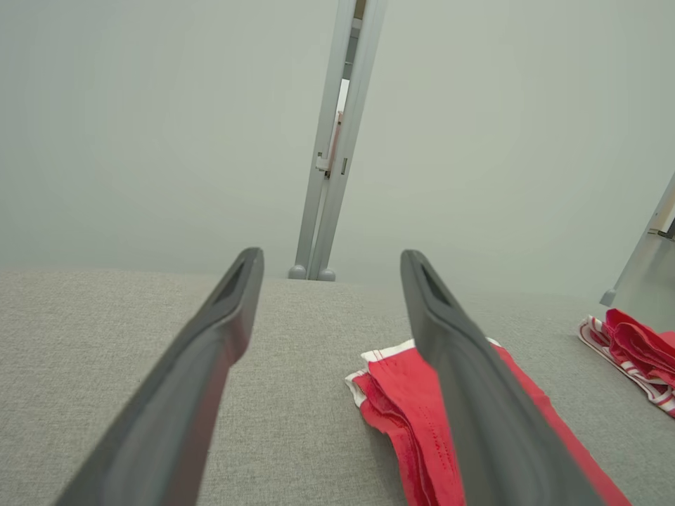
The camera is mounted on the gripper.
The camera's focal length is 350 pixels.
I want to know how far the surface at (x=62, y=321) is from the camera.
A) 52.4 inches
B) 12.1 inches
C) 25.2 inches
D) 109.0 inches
B
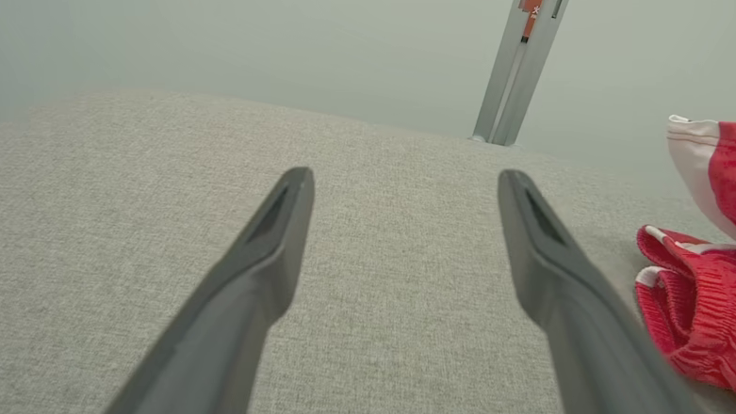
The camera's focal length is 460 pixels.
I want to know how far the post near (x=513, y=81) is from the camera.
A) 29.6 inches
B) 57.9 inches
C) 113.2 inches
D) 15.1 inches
A
